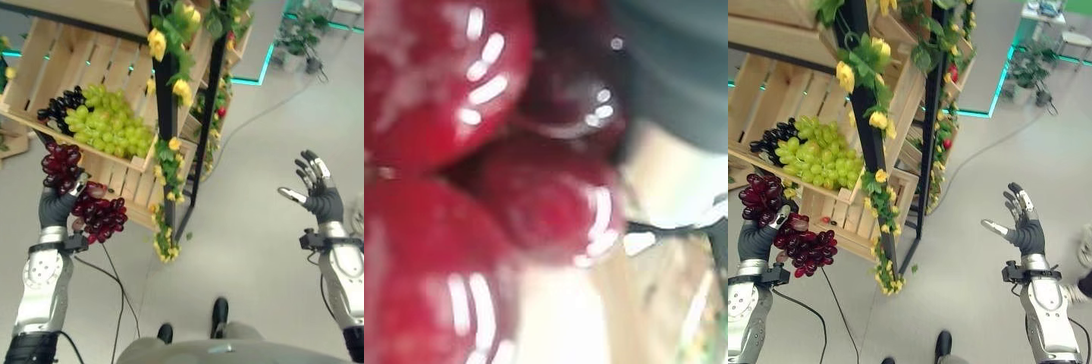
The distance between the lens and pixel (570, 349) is 8.8 centimetres.
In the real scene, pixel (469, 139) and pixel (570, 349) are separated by 4.5 centimetres, point to point.
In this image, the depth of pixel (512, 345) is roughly 6.7 centimetres.
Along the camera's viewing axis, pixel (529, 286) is 8.3 centimetres out.
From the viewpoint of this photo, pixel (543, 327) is 8.6 centimetres away.
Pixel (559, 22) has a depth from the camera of 8.3 centimetres.
